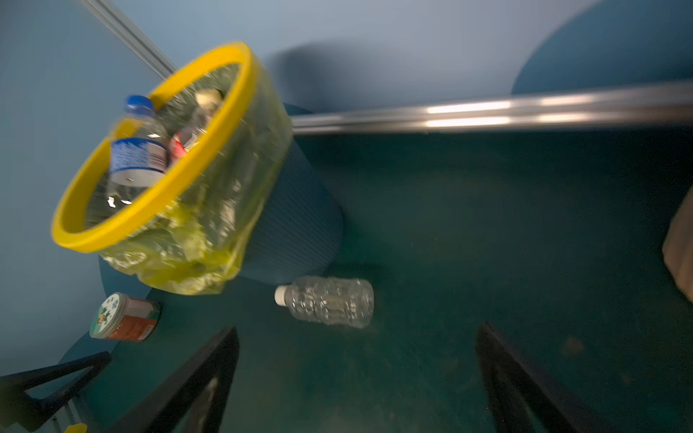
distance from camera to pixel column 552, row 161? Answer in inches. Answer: Approx. 14.5in
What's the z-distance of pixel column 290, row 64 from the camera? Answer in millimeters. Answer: Approx. 491mm
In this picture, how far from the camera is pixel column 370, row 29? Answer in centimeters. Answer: Approx. 37.5cm
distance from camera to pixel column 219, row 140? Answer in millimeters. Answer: Approx. 207mm
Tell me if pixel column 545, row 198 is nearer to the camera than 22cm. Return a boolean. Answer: False
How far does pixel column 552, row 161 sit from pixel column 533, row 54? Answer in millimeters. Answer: Approx. 149mm
